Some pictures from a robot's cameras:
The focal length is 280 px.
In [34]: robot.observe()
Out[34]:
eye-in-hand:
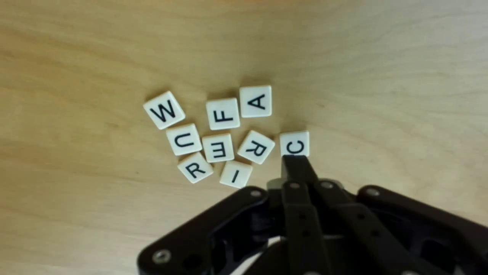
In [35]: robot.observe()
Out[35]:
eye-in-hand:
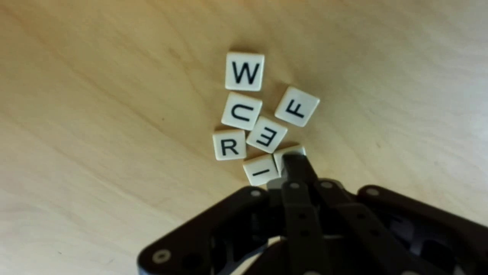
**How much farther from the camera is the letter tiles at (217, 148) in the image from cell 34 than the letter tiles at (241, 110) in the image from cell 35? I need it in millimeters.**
28

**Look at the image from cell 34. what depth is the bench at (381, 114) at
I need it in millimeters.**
177

